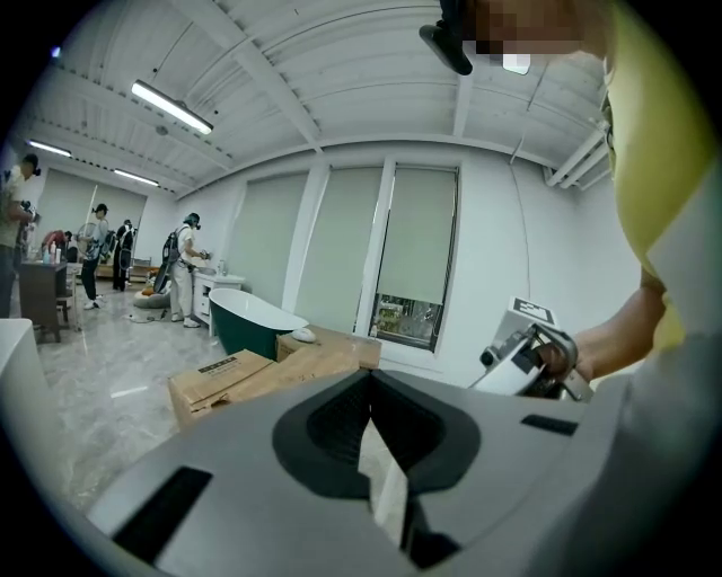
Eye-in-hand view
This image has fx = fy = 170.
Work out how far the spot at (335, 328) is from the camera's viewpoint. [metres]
Roughly 1.92 meters.
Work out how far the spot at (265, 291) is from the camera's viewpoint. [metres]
Roughly 2.23 meters.
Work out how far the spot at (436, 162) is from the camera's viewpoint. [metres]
Roughly 1.65 meters.
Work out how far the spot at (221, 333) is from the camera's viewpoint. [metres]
Roughly 1.43 meters.
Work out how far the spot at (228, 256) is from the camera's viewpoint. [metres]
Roughly 2.48 meters.
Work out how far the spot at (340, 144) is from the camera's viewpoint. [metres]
Roughly 1.86 meters.
